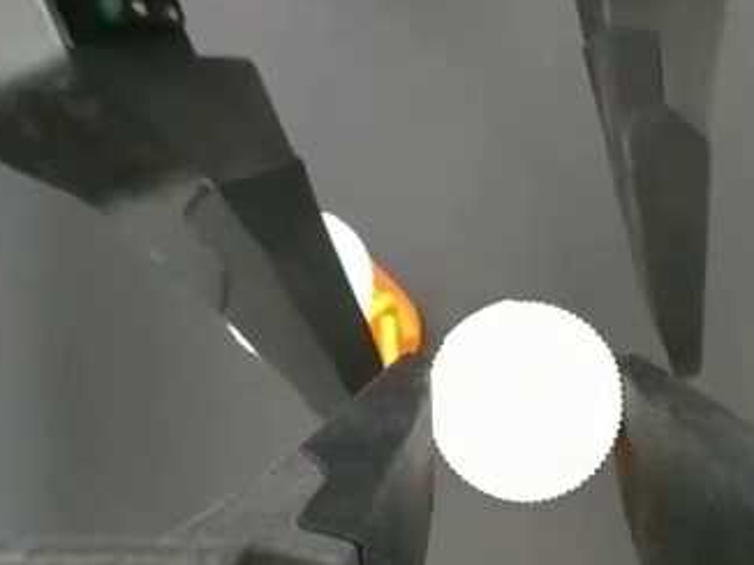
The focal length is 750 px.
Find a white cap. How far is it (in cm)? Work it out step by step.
Pixel: (526, 376)
Edges: (526, 302), (526, 501)
Size in pixels = 501 − 302 = 199 px
Actual size ≈ 2.7 cm
Depth = focal length × actual size ÷ size in pixels = 750 × 2.7 ÷ 199 = 10.2 cm
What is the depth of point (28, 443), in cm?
30.7
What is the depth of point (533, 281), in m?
0.272
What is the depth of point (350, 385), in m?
0.118
